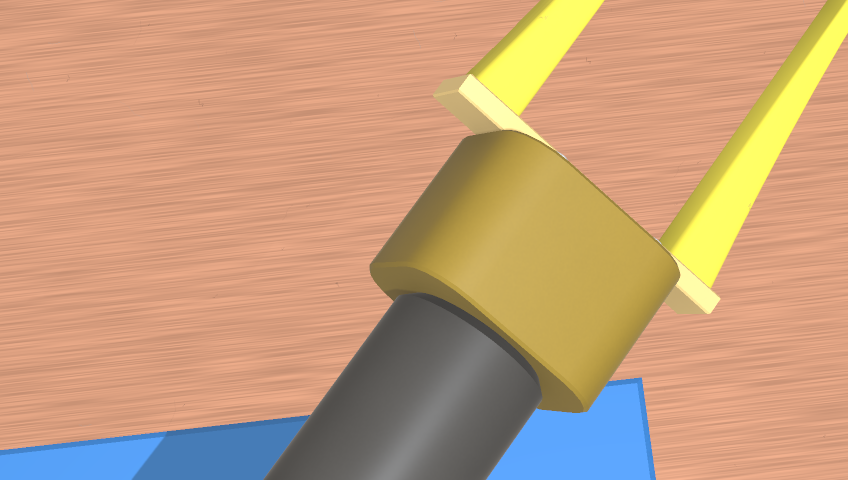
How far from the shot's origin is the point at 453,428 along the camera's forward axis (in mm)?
565

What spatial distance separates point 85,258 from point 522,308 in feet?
3.553

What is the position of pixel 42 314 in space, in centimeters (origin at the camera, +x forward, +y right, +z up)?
(161.1, -26.7, -5.2)

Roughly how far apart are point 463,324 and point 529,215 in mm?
32

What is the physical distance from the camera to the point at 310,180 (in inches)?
64.28

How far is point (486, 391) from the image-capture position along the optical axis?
22.38 inches

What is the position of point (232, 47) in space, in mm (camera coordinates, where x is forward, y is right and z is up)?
(1656, -138, 139)

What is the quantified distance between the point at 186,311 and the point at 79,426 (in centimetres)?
10.9

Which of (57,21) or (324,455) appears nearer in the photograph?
(324,455)

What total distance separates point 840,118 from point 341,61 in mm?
360

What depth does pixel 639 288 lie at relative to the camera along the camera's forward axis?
582 mm

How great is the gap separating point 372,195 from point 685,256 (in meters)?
1.029

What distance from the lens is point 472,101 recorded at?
1.918ft

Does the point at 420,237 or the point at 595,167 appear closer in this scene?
the point at 420,237

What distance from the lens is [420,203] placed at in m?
0.597

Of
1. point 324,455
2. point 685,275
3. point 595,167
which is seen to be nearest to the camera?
point 324,455

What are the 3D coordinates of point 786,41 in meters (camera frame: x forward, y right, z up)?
(1.656, 0.261, 0.143)

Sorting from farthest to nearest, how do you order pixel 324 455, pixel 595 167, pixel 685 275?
1. pixel 595 167
2. pixel 685 275
3. pixel 324 455

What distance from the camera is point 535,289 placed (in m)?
0.571

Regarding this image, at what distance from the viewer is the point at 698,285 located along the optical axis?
608mm

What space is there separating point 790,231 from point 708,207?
1028 mm

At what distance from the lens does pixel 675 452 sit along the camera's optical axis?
62.48 inches

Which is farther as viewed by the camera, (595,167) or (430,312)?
(595,167)
